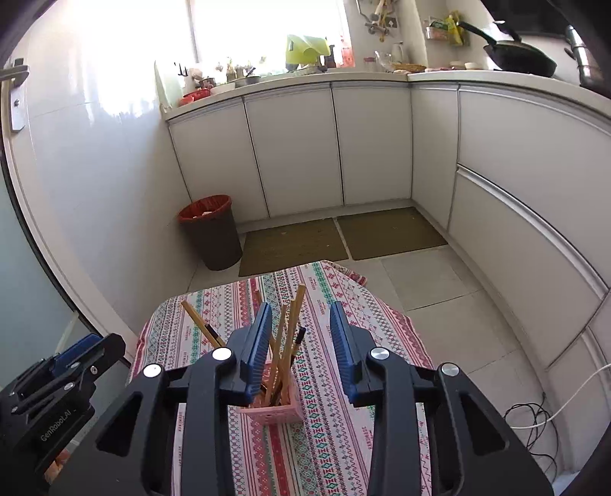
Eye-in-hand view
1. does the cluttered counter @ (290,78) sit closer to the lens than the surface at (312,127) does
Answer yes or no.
Yes
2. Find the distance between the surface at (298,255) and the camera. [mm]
1085
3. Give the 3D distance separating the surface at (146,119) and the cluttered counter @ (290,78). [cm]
64.8
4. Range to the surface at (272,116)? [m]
0.937
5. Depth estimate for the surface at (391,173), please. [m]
1.129
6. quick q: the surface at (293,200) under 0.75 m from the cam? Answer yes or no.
No
